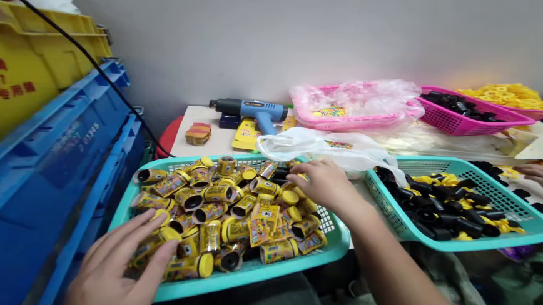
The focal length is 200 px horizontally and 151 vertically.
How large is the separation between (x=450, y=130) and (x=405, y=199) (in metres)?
0.356

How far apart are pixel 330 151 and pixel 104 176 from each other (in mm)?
503

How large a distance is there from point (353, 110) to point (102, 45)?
2.444 feet

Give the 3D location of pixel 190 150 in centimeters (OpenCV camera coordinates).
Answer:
(-22.2, -1.2, 54.8)

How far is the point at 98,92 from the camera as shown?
420 mm

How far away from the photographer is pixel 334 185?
0.295 metres

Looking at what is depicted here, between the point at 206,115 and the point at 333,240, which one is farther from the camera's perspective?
the point at 206,115

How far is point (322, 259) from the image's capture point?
1.041 ft

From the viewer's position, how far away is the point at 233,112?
59.9cm

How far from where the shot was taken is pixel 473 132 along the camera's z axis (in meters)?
0.564

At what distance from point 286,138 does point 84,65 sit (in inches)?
18.99

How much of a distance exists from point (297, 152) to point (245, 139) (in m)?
0.179

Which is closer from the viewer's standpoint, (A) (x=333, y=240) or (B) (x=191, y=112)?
(A) (x=333, y=240)

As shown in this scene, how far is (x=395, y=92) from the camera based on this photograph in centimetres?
59.8

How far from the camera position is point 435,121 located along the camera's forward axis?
610 millimetres

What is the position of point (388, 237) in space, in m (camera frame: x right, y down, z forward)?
(0.151, 0.141, 0.274)

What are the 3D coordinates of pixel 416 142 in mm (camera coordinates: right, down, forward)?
(435, -42, 578)

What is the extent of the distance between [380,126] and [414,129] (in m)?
0.135

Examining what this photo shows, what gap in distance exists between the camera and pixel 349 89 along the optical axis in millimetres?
680

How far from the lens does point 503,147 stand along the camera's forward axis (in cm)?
70.6
